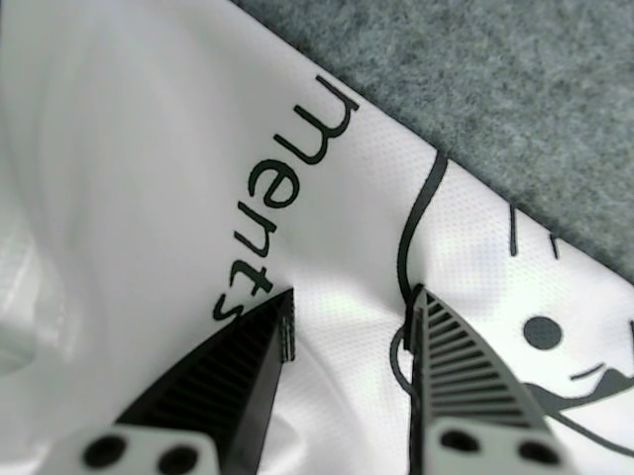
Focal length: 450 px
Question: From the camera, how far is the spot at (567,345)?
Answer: approximately 14.7 cm

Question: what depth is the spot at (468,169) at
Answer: approximately 12.0 cm

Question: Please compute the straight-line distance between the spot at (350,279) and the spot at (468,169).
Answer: approximately 4.8 cm

